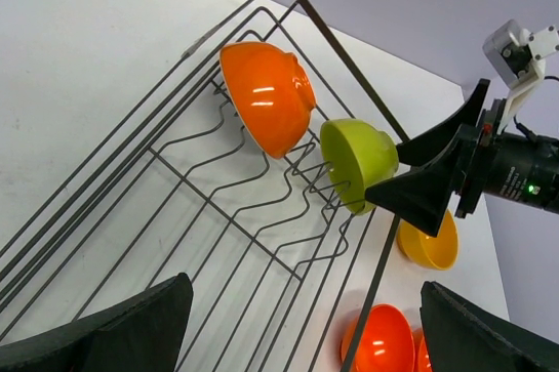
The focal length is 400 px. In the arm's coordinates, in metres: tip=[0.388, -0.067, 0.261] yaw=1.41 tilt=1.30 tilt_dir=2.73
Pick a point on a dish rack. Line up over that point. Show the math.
Dish rack: at (189, 197)
Going straight down, the gripper lands at: (107, 329)
Error right in the image ≈ 0.052 m
Error up in the image ≈ 0.132 m
Image right, in the arm's axes = (cos(yaw), sin(yaw)) = (cos(1.41), sin(1.41)) = (0.160, 0.987)
Image up, in the arm's axes = (-sin(yaw), cos(yaw)) = (-0.987, 0.160)
Move = error right * image right + error up * image up = 0.052 * (0.160, 0.987) + 0.132 * (-0.987, 0.160) = (-0.122, 0.072) m
New position = tip + move = (0.388, -0.067) + (-0.122, 0.072) = (0.266, 0.005) m
Distance to move = sqrt((-0.122)^2 + 0.072^2) = 0.142 m
Lined up to begin with (within 0.02 m)? 0.142 >= 0.02, so no
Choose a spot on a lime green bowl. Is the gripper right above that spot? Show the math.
Lime green bowl: at (359, 153)
Going straight down, the gripper lands at: (107, 329)
Error right in the image ≈ 0.171 m
Error up in the image ≈ 0.181 m
Image right, in the arm's axes = (cos(yaw), sin(yaw)) = (cos(1.41), sin(1.41)) = (0.160, 0.987)
Image up, in the arm's axes = (-sin(yaw), cos(yaw)) = (-0.987, 0.160)
Move = error right * image right + error up * image up = 0.171 * (0.160, 0.987) + 0.181 * (-0.987, 0.160) = (-0.151, 0.198) m
New position = tip + move = (0.388, -0.067) + (-0.151, 0.198) = (0.237, 0.131) m
Distance to move = sqrt((-0.151)^2 + 0.198^2) = 0.249 m
Lined up (within 0.02 m)? 0.249 >= 0.02, so no
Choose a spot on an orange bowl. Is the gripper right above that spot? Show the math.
Orange bowl: at (271, 91)
Going straight down, the gripper lands at: (107, 329)
Error right in the image ≈ 0.066 m
Error up in the image ≈ 0.200 m
Image right, in the arm's axes = (cos(yaw), sin(yaw)) = (cos(1.41), sin(1.41)) = (0.160, 0.987)
Image up, in the arm's axes = (-sin(yaw), cos(yaw)) = (-0.987, 0.160)
Move = error right * image right + error up * image up = 0.066 * (0.160, 0.987) + 0.200 * (-0.987, 0.160) = (-0.187, 0.097) m
New position = tip + move = (0.388, -0.067) + (-0.187, 0.097) = (0.201, 0.030) m
Distance to move = sqrt((-0.187)^2 + 0.097^2) = 0.211 m
Lined up (within 0.02 m)? 0.211 >= 0.02, so no
